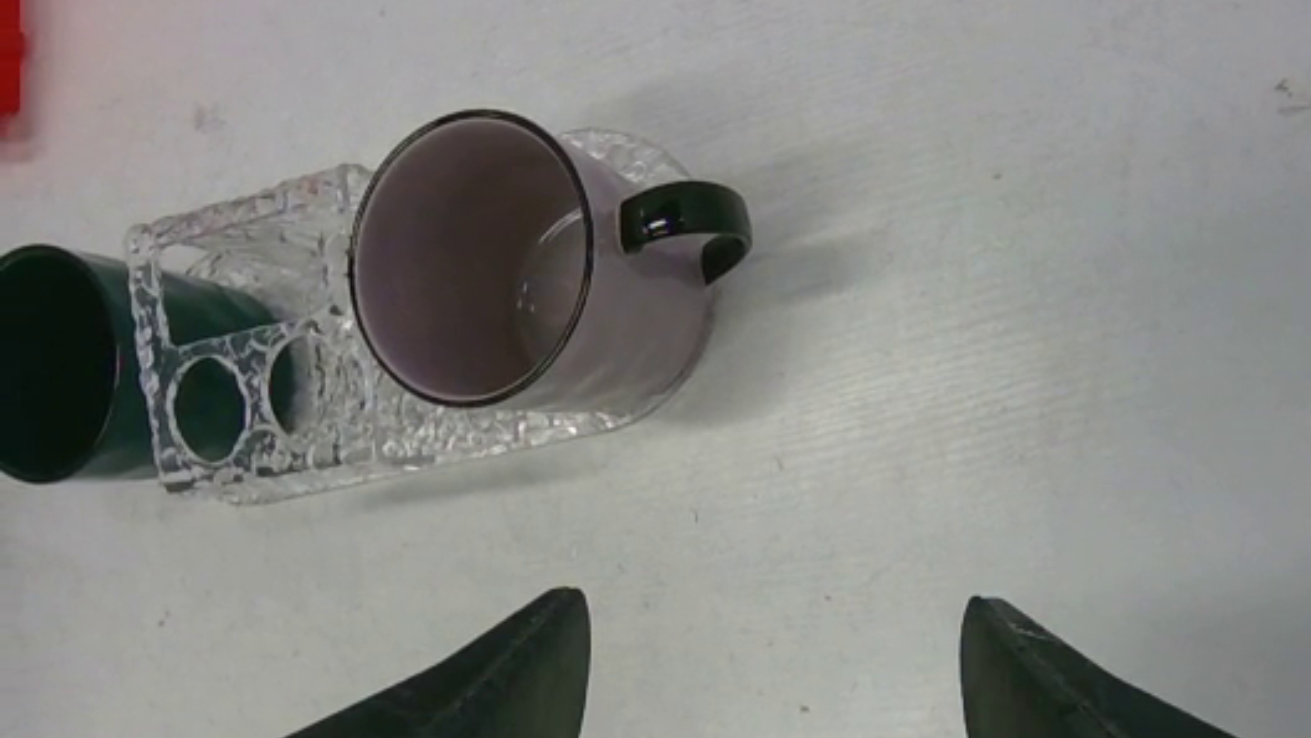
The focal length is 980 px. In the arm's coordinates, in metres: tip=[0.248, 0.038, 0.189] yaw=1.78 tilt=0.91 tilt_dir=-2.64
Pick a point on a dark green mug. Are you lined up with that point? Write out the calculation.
Dark green mug: pixel (75, 418)
Spot straight below the gripper: (979, 542)
Gap right in the image: about -0.362 m
Gap up in the image: about 0.046 m
Image right, in the arm's axes = (cos(yaw), sin(yaw)) = (cos(1.78), sin(1.78)) = (-0.208, 0.978)
Image up, in the arm's axes = (-sin(yaw), cos(yaw)) = (-0.978, -0.208)
Move = gap right * image right + gap up * image up = -0.362 * (-0.208, 0.978) + 0.046 * (-0.978, -0.208) = (0.030, -0.364) m
Goal = tip + move = (0.248, 0.038) + (0.030, -0.364) = (0.278, -0.326) m
Length of the move = sqrt(0.030^2 + (-0.364)^2) = 0.365 m
Lined up (within 0.02 m)? 0.365 >= 0.02, so no
